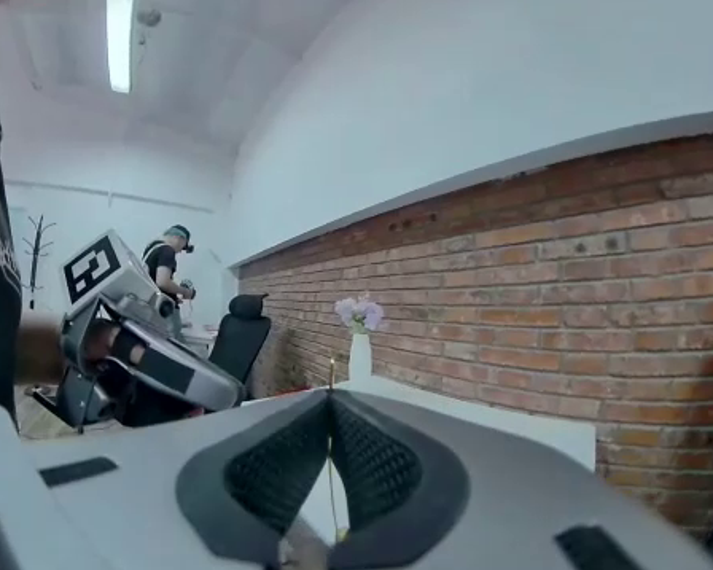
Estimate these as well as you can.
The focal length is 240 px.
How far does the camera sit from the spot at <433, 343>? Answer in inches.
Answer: 33.1 inches
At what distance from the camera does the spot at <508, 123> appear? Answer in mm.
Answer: 536 millimeters
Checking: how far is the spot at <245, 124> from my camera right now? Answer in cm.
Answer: 252.5 centimeters
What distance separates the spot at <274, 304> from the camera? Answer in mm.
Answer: 1873 millimeters
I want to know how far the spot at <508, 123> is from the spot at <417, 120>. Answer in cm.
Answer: 33.5 centimeters
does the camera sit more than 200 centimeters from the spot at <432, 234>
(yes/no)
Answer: no
